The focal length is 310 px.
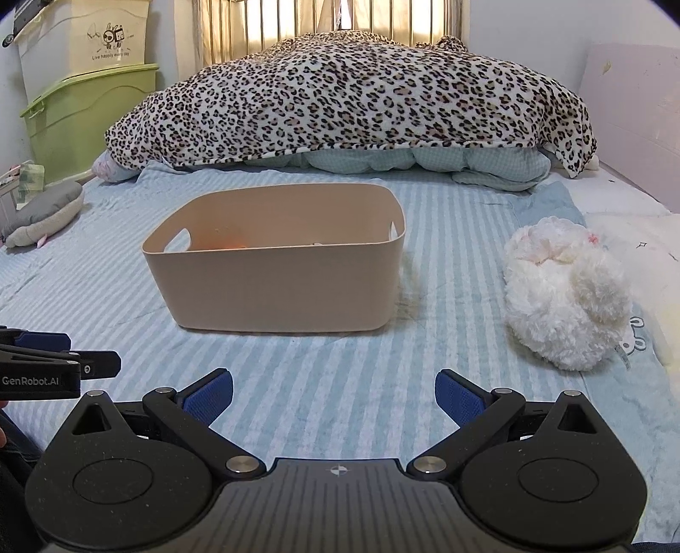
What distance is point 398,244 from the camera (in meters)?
0.292

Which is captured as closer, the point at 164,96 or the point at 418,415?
the point at 418,415

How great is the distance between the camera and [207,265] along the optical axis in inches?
11.41

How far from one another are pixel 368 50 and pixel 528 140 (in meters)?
0.486

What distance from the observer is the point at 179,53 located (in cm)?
115.3

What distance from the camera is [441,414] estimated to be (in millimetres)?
273

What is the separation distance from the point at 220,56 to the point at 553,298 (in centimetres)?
217.2

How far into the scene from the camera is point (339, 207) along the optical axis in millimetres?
455

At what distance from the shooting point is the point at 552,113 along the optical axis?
1.870 ft

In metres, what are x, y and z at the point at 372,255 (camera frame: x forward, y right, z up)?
(0.286, 0.031, 0.040)

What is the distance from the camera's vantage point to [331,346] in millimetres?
344

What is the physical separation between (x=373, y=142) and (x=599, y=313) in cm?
65.4

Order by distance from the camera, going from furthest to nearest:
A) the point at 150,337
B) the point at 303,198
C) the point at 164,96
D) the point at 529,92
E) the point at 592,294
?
the point at 164,96, the point at 529,92, the point at 303,198, the point at 150,337, the point at 592,294

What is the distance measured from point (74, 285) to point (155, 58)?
1.519m

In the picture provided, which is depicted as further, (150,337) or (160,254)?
(150,337)

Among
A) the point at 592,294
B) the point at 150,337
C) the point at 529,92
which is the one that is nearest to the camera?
the point at 592,294

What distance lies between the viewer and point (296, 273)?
0.970ft

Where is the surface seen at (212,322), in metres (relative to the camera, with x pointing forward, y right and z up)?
(0.344, -0.144, -0.027)

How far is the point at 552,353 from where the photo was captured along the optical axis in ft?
0.931

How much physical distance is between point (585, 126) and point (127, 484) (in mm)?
989

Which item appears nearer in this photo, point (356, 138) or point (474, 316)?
point (474, 316)

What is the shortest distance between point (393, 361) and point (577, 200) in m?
0.657

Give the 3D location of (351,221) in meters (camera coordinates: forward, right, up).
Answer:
(0.465, 0.019, 0.115)
